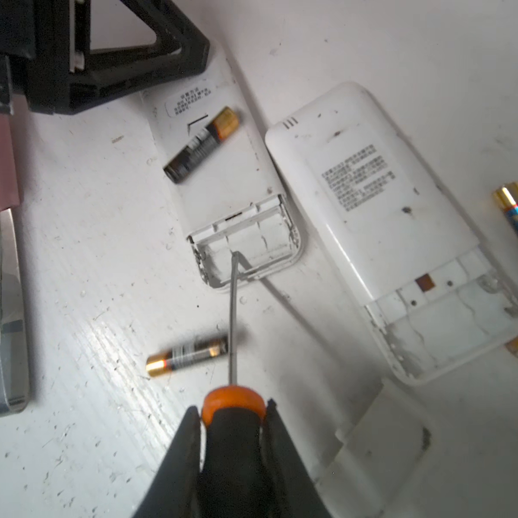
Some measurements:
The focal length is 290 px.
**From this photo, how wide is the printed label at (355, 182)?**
2.5 centimetres

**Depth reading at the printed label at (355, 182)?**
12.9 centimetres

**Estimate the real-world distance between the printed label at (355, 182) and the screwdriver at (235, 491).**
11.6 centimetres

